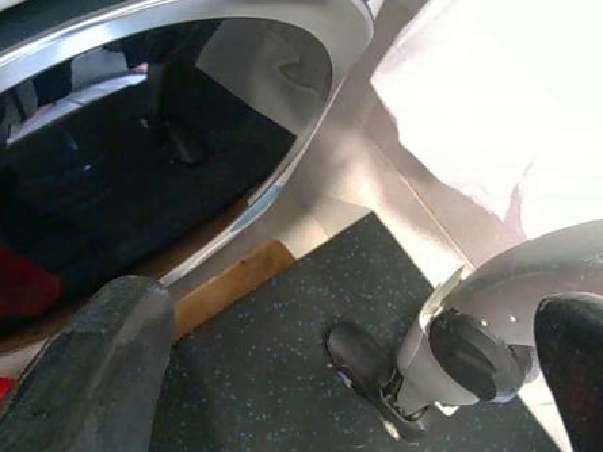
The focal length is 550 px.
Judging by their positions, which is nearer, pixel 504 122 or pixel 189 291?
pixel 504 122

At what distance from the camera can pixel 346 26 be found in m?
0.392

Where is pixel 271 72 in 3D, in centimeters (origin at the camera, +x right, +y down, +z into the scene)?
(-2.9, -14.4, 52.4)

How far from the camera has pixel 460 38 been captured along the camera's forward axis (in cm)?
44.5

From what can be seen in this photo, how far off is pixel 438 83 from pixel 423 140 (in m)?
0.055

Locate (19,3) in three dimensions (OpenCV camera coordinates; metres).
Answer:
(-0.107, -0.085, 0.212)

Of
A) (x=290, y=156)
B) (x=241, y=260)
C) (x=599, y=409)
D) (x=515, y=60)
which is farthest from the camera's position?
(x=241, y=260)

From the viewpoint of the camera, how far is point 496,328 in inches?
14.67

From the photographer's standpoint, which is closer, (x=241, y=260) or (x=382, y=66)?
(x=382, y=66)

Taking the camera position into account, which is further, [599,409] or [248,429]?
[248,429]

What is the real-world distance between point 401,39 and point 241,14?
22.8 cm

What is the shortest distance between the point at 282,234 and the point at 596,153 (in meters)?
0.591

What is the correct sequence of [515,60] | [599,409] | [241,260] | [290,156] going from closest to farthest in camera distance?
[599,409] → [515,60] → [290,156] → [241,260]

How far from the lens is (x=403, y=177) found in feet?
2.581

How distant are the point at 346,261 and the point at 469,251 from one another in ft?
0.582

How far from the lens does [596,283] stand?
0.277 meters

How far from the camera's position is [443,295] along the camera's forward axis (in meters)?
0.463

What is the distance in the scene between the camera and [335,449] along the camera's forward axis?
0.699 metres

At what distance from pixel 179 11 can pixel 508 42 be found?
0.278 m

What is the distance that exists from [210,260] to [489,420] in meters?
0.479

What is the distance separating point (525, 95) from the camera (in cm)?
43.3

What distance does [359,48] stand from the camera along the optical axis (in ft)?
1.404

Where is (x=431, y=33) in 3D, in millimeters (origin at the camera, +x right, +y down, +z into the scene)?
(106, -158, 457)
